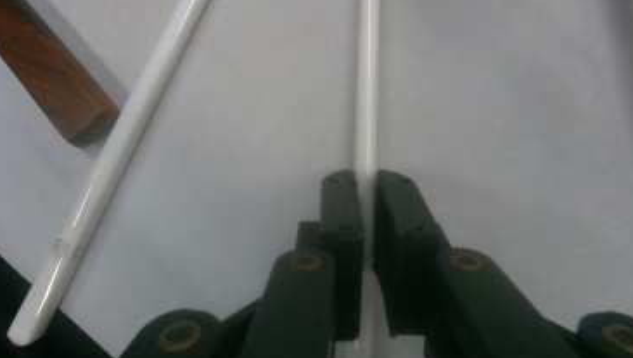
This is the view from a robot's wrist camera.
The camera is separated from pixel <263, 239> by 0.116 m.
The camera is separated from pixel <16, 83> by 0.122 m.
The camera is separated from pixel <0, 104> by 0.122 m.
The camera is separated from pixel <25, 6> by 0.114 m.
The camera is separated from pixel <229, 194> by 0.117 m.
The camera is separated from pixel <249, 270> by 0.116 m.
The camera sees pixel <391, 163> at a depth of 0.110 m.
